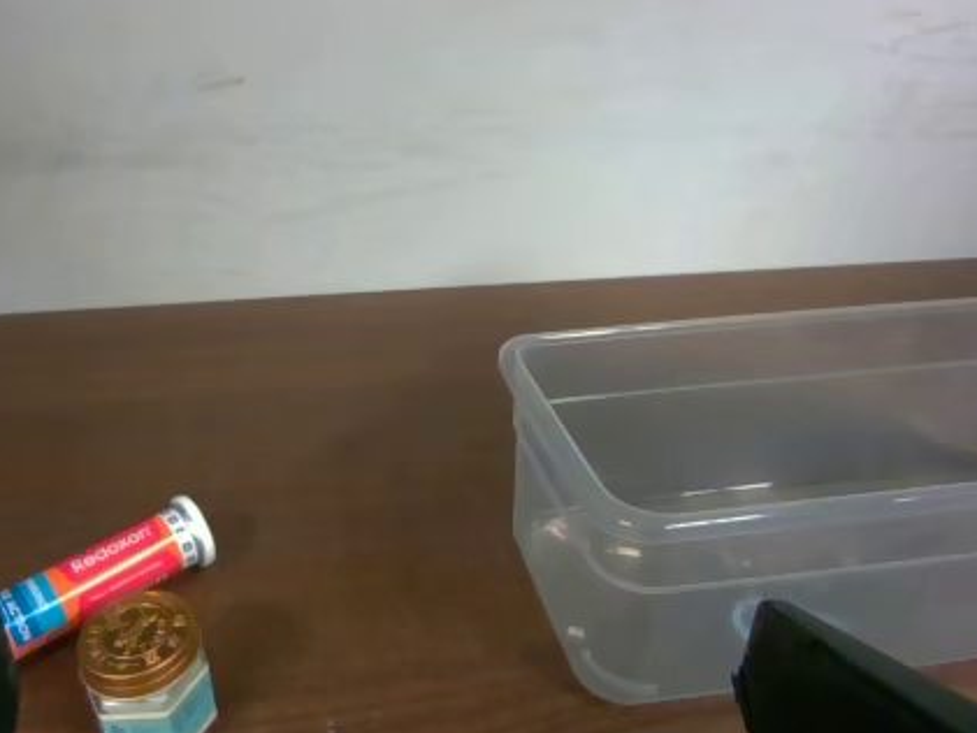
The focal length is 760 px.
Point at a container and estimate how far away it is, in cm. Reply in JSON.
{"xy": [750, 448], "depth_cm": 37.5}
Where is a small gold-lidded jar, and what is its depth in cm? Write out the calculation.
Position in the image: (142, 664)
Endpoints: (92, 700), (204, 663)
Apparent size = sqrt((204 - 92)^2 + (700 - 663)^2) = 118 px
Real size: about 3.7 cm
Depth = focal length * real size / apparent size = 760 * 3.7 / 118 = 23.8 cm
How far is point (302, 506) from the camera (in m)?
0.39
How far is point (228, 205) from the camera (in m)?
0.58
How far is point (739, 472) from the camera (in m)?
0.38
